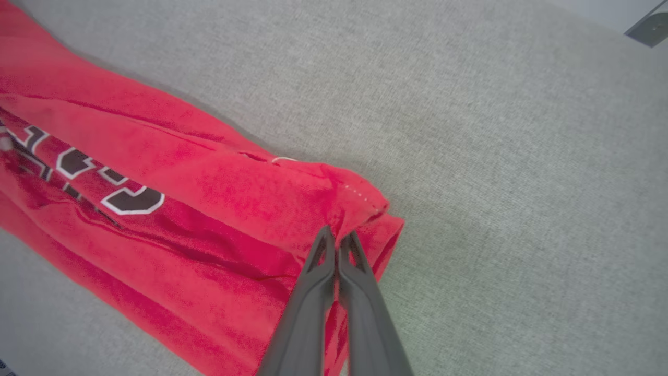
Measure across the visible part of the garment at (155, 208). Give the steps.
Real span ≈ 13.2 cm
Opposite edges: (108, 303), (204, 111)
Span in pixels = √((204 − 108)² + (303 − 111)²) = 215 px
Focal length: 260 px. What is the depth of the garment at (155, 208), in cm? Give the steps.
Depth = focal length × real span / span in pixels = 260 × 13.2 / 215 = 16.0 cm
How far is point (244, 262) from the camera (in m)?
0.149
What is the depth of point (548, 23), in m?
0.199
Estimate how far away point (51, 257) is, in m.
0.157
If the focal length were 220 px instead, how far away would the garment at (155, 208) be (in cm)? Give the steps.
Depth = focal length × real span / span in pixels = 220 × 13.2 / 215 = 13.5 cm
